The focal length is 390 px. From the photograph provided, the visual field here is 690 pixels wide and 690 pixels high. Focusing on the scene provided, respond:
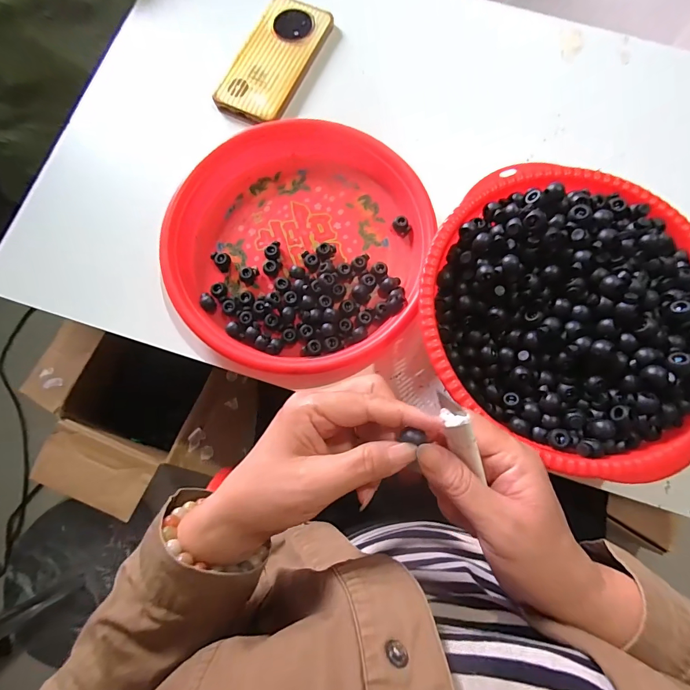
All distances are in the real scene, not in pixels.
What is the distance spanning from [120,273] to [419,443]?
0.474 meters

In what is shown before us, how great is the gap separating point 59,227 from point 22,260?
0.053 metres

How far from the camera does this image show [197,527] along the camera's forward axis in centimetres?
22.4

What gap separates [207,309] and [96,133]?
0.260 meters

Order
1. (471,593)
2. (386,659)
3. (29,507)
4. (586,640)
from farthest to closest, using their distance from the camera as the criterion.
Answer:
(29,507) → (471,593) → (586,640) → (386,659)

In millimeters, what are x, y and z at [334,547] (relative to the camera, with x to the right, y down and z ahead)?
(-9, 166, 320)

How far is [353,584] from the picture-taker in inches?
7.67

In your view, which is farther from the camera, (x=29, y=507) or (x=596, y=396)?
(x=29, y=507)

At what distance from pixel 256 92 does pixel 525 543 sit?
0.470 m

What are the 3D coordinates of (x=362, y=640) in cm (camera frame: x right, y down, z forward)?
(0.7, 12.3, 16.2)

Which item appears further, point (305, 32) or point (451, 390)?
point (305, 32)

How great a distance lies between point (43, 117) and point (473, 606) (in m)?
0.815

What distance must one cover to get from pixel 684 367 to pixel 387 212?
27.7 cm

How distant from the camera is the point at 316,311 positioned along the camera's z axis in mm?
364

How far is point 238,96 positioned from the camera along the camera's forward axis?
0.417m

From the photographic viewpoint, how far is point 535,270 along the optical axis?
309 mm

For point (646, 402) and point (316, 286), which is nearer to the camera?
point (646, 402)

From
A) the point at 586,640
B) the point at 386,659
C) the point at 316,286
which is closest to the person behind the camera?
the point at 386,659

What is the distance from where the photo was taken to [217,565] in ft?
0.747

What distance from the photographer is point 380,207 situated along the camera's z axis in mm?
403

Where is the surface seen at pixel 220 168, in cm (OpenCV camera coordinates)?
(-12.5, -17.7, 39.2)

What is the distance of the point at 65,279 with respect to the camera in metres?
0.459

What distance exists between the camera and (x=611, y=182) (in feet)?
1.036
